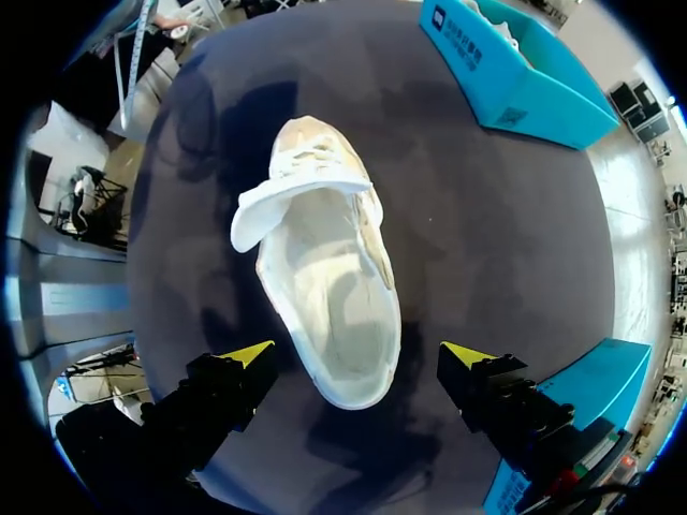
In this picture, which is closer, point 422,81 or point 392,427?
point 392,427

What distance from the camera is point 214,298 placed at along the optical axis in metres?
0.250

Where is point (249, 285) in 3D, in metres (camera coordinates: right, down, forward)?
(-0.132, 0.027, 0.250)

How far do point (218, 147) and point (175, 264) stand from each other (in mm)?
188

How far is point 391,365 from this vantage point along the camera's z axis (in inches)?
5.83

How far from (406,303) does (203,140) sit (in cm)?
39.8

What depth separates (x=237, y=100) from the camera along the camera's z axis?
0.888 ft

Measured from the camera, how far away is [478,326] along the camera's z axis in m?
0.243

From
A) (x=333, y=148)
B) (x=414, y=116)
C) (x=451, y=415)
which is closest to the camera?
(x=333, y=148)

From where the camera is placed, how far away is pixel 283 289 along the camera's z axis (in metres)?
0.154

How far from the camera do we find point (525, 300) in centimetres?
24.3

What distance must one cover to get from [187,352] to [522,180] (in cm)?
55.7

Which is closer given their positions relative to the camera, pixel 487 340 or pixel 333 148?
pixel 333 148

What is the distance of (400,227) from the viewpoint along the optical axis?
0.826 feet

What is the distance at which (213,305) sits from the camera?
0.249m

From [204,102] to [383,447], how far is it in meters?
0.657

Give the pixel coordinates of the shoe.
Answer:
(327, 279)

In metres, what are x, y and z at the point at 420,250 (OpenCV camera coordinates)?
(0.070, -0.015, 0.250)
